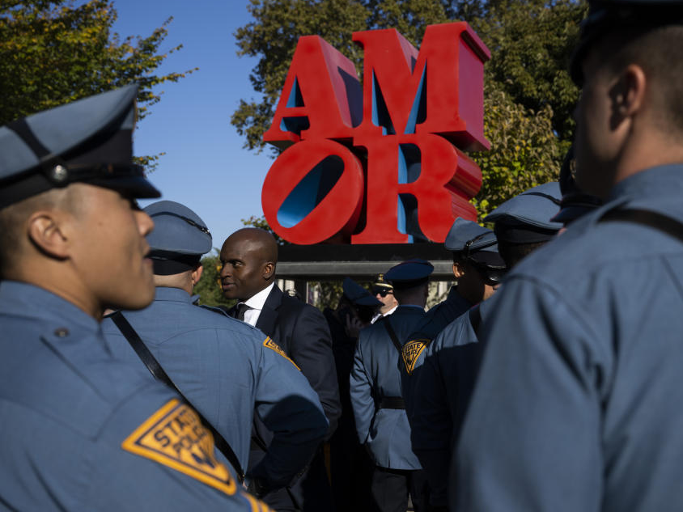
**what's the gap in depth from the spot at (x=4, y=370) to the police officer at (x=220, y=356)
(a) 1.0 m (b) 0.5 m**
a

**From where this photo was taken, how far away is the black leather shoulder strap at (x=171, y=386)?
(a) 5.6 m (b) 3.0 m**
b

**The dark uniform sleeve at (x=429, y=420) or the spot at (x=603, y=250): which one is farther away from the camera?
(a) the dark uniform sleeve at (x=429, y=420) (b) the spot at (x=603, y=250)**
a

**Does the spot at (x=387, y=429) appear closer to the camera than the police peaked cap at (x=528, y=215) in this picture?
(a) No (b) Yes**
a

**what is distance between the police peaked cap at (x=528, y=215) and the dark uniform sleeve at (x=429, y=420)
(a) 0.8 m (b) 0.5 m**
a

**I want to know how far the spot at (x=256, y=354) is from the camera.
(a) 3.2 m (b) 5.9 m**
a

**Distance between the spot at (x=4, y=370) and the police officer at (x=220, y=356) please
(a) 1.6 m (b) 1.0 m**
b

